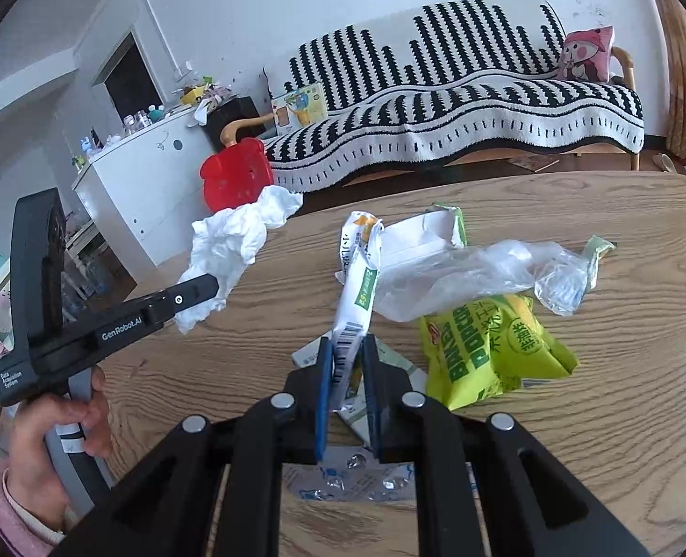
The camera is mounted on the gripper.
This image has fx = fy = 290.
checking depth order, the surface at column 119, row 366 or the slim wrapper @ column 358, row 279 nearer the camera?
The slim wrapper @ column 358, row 279, by the look of it.
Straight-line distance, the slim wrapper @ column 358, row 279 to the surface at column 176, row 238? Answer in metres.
1.426 m or so.
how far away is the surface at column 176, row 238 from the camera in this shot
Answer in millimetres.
Roughly 1268 mm from the viewpoint.
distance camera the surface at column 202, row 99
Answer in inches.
Somewhere near 51.7 in.
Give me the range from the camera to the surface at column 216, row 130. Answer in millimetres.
The surface at column 216, row 130 sits about 1418 mm away.
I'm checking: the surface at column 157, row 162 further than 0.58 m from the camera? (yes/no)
Yes.
